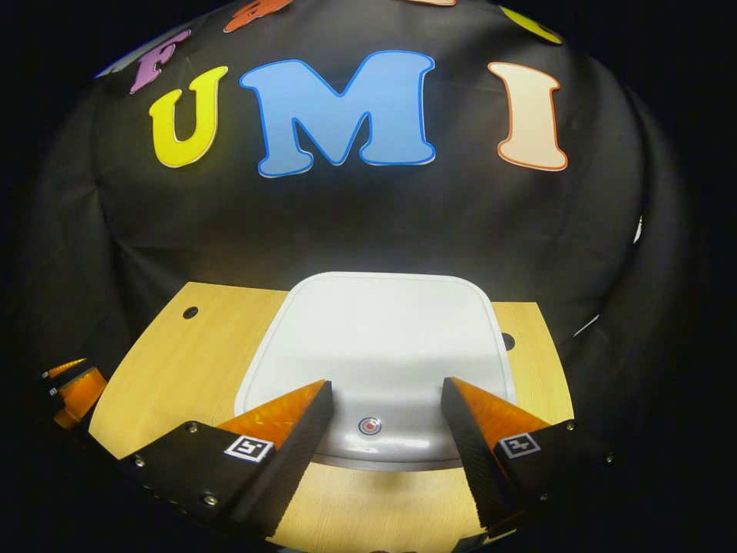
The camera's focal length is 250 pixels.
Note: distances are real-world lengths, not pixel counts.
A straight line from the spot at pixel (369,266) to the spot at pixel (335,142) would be 0.32 m long.
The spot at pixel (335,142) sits 0.39 m from the camera.
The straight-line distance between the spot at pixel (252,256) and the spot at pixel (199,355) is 0.32 m.
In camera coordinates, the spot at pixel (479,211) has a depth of 0.46 m.
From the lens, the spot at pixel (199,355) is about 0.48 m away.
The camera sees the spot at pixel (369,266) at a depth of 0.58 m.
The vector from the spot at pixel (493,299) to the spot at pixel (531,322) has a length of 0.13 m.
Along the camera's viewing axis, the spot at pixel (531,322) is 0.52 m out.
